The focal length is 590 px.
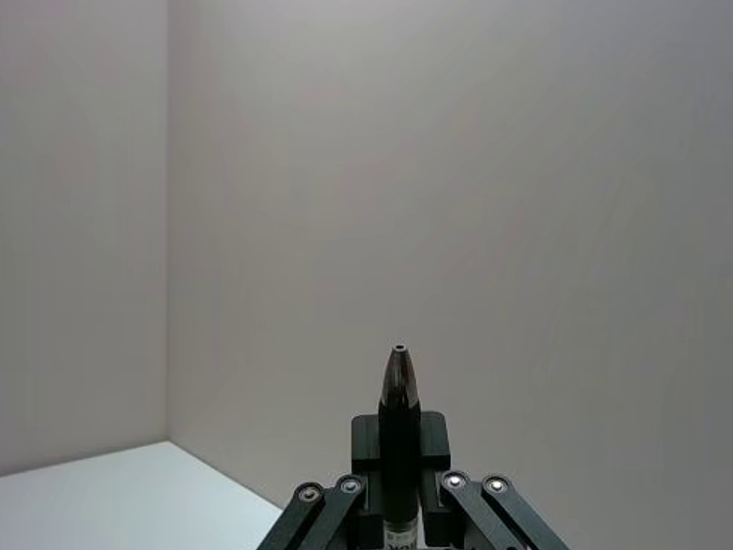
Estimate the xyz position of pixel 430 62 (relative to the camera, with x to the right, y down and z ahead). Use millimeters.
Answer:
(57, -189, 516)

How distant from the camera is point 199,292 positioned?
86.5 cm

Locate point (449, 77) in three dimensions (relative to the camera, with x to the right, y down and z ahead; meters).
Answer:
(0.072, -0.170, 0.501)

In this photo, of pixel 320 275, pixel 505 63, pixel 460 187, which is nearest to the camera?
pixel 505 63

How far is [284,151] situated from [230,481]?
1.410ft

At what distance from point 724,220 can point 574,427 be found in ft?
0.57

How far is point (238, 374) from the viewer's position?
2.567 feet

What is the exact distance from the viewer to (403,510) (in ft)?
0.49

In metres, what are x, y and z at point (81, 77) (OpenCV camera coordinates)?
(-0.391, -0.272, 0.810)

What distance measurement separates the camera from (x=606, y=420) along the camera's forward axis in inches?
15.95

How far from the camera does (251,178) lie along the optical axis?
74.4 centimetres

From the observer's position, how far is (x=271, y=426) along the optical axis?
2.378ft

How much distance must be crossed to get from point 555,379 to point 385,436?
1.053 ft

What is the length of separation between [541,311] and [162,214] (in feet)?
2.15

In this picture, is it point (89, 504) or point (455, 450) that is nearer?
point (455, 450)

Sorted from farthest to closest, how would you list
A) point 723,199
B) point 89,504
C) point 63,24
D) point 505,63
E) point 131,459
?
point 131,459
point 63,24
point 89,504
point 505,63
point 723,199

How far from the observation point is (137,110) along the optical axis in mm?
866

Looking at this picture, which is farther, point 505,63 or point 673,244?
point 505,63

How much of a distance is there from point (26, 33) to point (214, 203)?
31.6cm

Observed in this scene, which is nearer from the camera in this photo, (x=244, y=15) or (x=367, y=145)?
(x=367, y=145)

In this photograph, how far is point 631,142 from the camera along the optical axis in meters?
0.38

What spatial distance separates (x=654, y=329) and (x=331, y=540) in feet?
1.05

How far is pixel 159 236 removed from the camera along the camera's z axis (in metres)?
0.91
